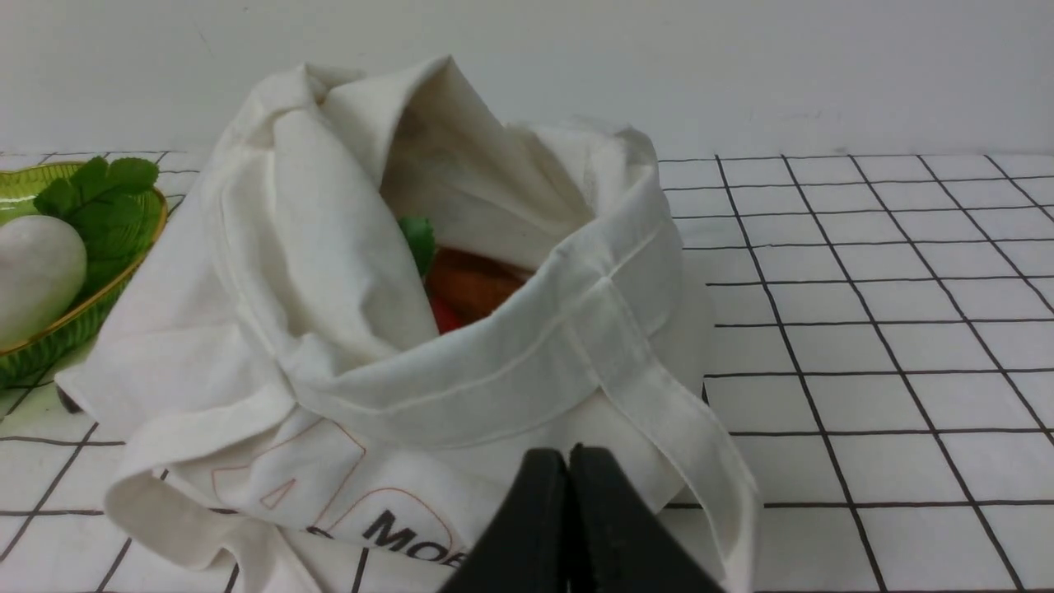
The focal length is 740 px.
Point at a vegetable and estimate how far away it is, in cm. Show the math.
Position in the image: (42, 245)
Edges: (43, 216), (43, 329)
Apparent span = 329 − 216 = 113 px
True span ≈ 5.9 cm
Depth = focal length × true span ÷ apparent span = 740 × 5.9 ÷ 113 = 38.6 cm
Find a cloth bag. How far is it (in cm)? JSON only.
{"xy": [331, 421], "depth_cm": 22.0}
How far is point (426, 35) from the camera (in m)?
0.544
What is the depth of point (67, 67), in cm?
57.9
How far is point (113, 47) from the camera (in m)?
0.566
